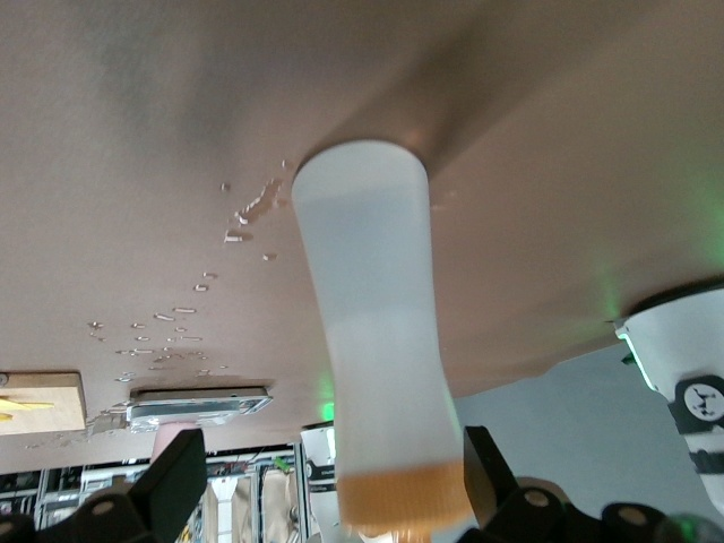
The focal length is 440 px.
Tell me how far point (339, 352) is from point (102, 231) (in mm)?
157

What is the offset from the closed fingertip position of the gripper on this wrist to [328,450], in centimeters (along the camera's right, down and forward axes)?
(-9.3, 45.0, 108.9)

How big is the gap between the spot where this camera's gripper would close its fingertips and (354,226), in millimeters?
84

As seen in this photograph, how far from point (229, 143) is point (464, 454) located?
0.158 metres

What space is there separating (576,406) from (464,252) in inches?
54.37

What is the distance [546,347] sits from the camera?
70.6 cm

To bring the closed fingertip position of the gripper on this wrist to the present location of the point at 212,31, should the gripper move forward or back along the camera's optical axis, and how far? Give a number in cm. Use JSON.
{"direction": "back", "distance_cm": 2.0}

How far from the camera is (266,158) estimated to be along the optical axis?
20.5cm

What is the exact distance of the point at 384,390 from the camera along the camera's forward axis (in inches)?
6.49

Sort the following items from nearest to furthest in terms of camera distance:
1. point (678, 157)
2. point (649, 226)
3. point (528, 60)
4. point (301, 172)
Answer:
point (528, 60) < point (301, 172) < point (678, 157) < point (649, 226)

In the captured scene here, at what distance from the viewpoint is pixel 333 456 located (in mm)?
1249

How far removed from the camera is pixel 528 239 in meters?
0.323

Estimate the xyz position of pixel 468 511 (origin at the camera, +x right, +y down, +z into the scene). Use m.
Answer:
(0.037, 0.085, 0.154)

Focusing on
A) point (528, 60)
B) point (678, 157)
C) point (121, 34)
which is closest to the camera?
point (121, 34)

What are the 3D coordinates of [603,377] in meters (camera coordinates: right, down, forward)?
(0.766, 0.334, 1.393)

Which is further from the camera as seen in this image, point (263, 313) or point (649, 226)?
point (263, 313)

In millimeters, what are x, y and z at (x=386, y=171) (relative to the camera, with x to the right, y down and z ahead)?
(10, -45, 193)

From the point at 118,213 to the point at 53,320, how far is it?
180mm

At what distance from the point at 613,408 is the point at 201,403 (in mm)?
1272

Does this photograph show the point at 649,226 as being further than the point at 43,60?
Yes

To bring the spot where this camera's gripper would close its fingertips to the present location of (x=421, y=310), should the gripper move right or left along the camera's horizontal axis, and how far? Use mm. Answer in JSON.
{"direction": "right", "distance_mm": 34}

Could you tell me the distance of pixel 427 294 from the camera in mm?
185

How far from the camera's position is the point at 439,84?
17.8cm

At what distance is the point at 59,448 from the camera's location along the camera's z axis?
1.015 m

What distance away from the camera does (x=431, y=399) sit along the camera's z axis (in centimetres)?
16.5

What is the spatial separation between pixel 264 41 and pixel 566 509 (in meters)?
0.165
